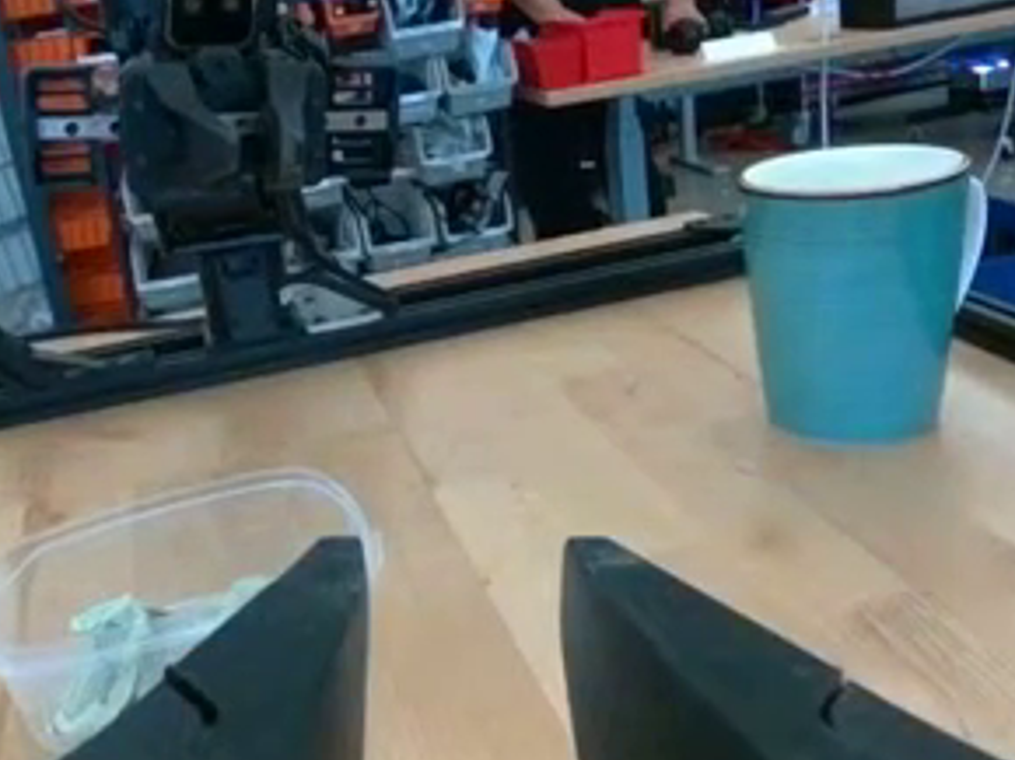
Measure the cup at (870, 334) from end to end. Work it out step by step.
True size ≈ 13.0 cm
Edge pixels: (862, 149), (876, 443)
Size in the image = √((876 - 862)² + (443 - 149)²) = 294 px
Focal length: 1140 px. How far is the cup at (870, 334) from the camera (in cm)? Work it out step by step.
Distance from the camera = focal length × true size / size in the image = 1140 × 13.0 / 294 = 50.4 cm
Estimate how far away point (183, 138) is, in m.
0.51
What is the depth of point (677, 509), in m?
0.48
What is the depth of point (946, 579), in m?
0.40
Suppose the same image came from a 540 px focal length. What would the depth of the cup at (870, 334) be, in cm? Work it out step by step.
Distance from the camera = focal length × true size / size in the image = 540 × 13.0 / 294 = 23.9 cm
